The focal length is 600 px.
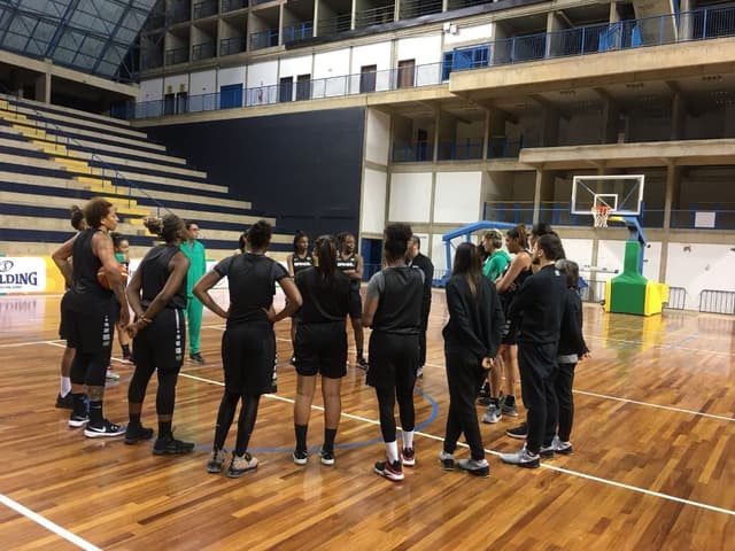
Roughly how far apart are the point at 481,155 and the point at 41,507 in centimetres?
2435

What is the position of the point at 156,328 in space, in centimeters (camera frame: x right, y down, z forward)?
(-139, 35, 396)

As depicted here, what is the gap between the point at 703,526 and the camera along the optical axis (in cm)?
344

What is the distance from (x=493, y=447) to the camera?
15.4 ft

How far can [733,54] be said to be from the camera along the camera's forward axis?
53.8 feet

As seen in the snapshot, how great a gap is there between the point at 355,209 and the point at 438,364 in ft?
57.5

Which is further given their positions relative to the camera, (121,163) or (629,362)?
(121,163)

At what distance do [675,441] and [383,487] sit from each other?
285 cm

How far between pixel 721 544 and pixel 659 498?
613 millimetres

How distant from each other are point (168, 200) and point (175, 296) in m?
20.2

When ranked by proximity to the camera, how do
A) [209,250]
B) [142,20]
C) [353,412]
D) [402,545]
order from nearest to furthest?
1. [402,545]
2. [353,412]
3. [209,250]
4. [142,20]

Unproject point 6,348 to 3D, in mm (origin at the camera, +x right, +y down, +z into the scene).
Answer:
(-4563, 921, 7594)

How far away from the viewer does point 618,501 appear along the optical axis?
3758 mm

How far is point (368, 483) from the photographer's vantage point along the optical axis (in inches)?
149

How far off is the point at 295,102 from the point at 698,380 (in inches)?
847

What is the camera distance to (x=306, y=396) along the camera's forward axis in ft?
13.0

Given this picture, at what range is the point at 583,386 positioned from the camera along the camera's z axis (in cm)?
714

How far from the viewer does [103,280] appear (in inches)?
165

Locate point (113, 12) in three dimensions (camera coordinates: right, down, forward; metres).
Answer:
(-13.03, -13.50, 30.78)

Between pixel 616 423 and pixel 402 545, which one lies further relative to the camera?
pixel 616 423

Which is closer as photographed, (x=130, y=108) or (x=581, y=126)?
(x=581, y=126)

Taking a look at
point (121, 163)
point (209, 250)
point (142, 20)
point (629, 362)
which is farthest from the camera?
point (142, 20)

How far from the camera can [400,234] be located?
376cm
